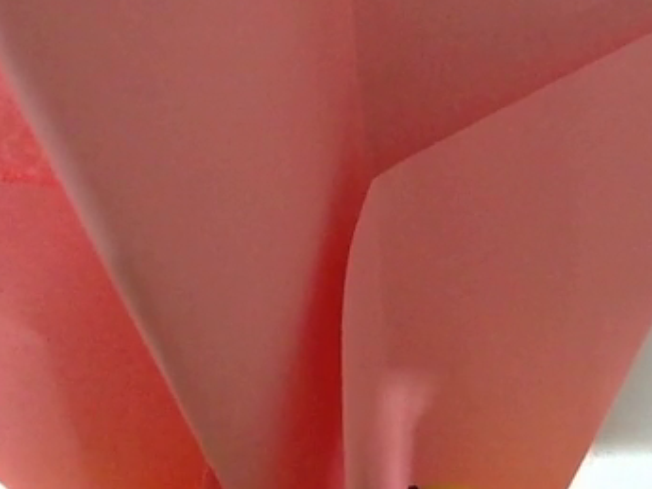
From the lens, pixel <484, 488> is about 9.7 centimetres away.
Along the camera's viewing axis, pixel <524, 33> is 8.1 centimetres out.
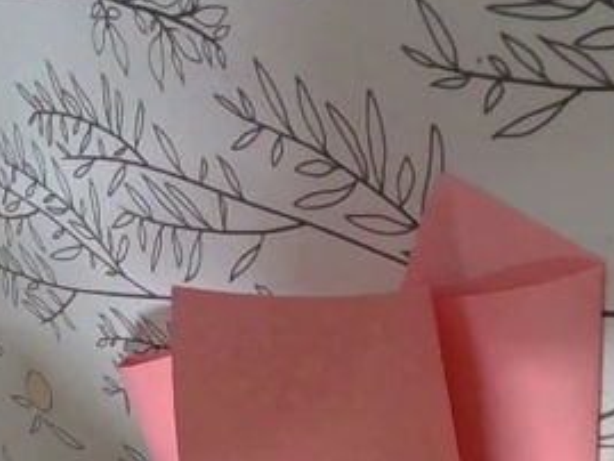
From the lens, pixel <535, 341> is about 8.4 centimetres away.
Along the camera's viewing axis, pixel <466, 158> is 8.6 centimetres out.
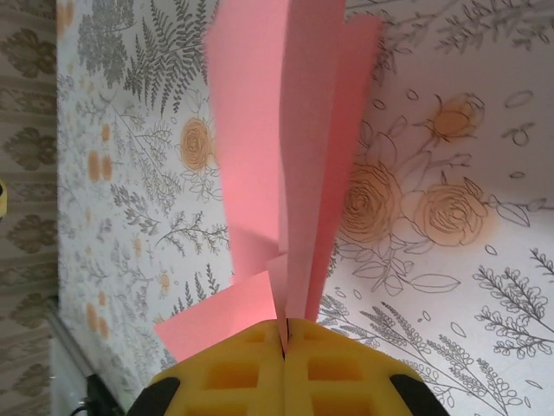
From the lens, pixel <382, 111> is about 15.7 centimetres away.
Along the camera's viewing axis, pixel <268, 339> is 7.9 centimetres out.
